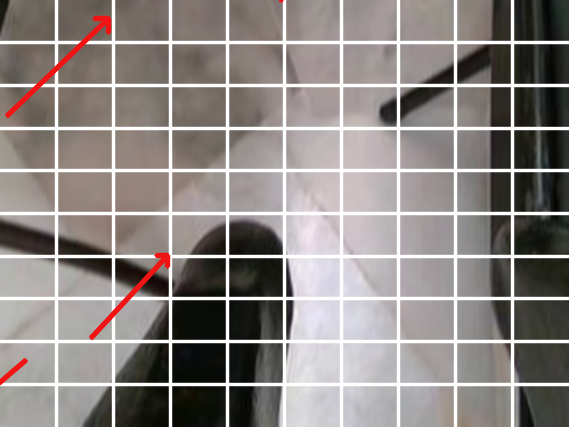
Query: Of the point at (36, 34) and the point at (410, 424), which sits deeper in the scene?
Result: The point at (36, 34)
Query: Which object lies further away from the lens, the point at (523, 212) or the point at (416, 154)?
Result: The point at (416, 154)
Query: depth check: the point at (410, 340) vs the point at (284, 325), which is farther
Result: The point at (410, 340)
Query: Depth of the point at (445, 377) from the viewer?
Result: 69 centimetres
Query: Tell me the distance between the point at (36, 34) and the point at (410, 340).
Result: 54 centimetres
